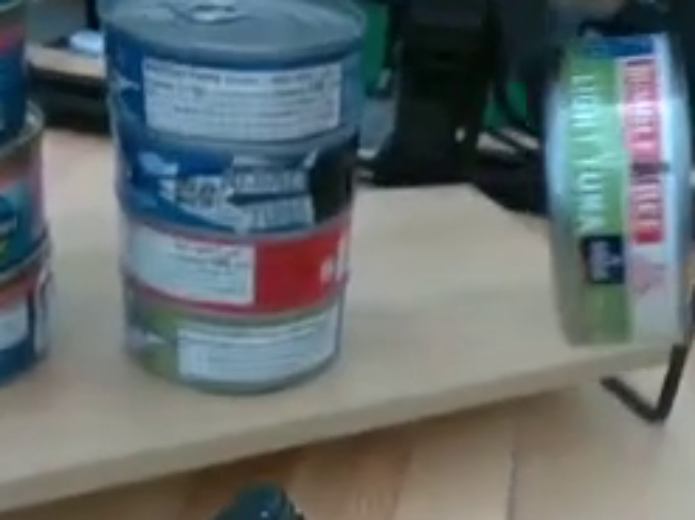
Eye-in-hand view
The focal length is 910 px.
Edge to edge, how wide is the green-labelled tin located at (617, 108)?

approximately 3.4 cm

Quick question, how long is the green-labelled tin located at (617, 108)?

approximately 7.8 cm

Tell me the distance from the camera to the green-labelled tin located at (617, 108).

approximately 22.3 cm

